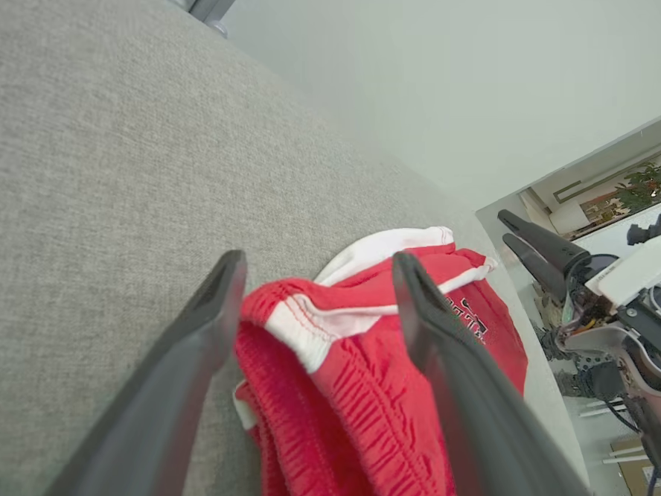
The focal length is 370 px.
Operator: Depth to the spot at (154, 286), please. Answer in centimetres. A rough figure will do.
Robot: Looks like 13 centimetres.
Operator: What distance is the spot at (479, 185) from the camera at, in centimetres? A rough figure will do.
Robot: Maybe 108 centimetres.
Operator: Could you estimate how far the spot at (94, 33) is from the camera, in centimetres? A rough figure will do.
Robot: About 16 centimetres.
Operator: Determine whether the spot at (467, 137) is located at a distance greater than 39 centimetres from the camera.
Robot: yep
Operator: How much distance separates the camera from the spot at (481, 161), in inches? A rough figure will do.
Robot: About 39 inches from the camera.
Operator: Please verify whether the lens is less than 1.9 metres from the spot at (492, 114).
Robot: yep
